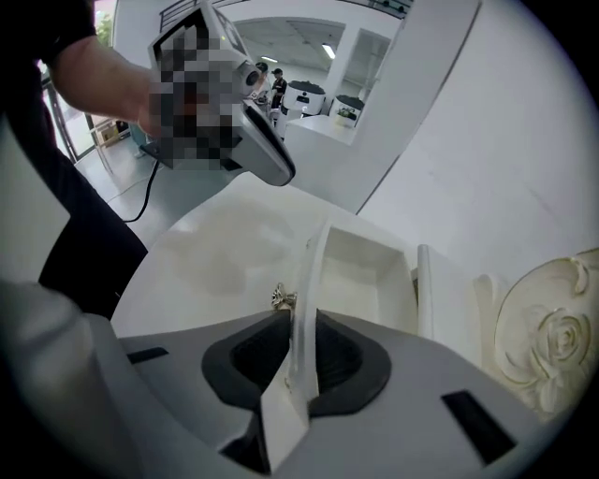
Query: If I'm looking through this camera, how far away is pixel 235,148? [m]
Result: 0.099 metres
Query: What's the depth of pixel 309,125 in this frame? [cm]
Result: 67.6 centimetres
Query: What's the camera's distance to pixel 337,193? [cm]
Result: 85.5 centimetres
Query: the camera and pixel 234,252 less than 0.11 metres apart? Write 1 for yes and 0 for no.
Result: 0
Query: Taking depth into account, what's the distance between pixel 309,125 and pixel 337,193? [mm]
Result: 438 millimetres
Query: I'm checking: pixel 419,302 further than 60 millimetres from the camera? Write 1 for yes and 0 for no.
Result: 1
